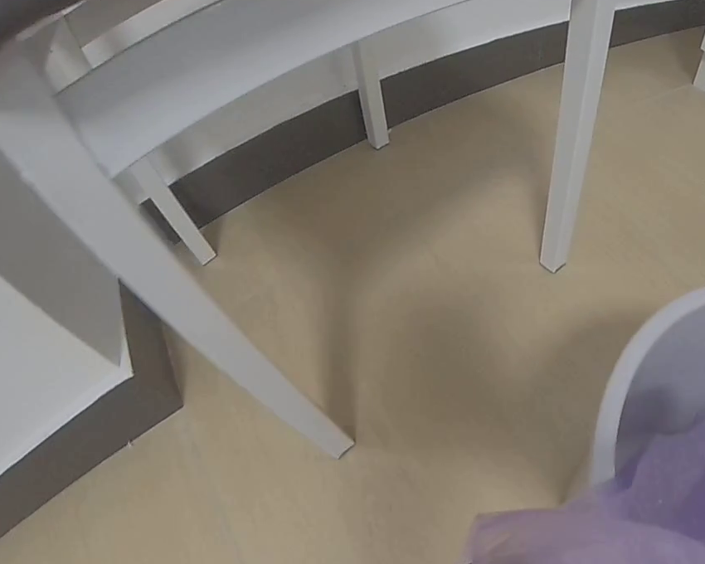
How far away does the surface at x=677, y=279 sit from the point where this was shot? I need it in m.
About 0.434 metres.
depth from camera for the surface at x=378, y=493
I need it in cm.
It's about 39.4 centimetres away.
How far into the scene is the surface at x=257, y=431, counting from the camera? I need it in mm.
That's 474 millimetres.
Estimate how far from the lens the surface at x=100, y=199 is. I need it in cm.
17.1 centimetres from the camera.
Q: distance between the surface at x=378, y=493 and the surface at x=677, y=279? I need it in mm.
Close to 441 millimetres.
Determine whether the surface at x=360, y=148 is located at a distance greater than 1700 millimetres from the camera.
no
